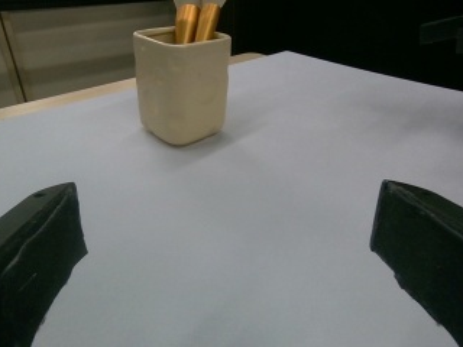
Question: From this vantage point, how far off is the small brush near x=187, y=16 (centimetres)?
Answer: The camera is 33.2 centimetres from the small brush near x=187, y=16.

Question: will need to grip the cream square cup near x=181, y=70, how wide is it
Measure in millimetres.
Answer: Maybe 96 millimetres.

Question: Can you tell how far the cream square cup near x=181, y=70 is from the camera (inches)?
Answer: Looks like 11.5 inches.

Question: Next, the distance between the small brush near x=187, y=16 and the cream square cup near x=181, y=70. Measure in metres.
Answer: I get 0.082 metres.

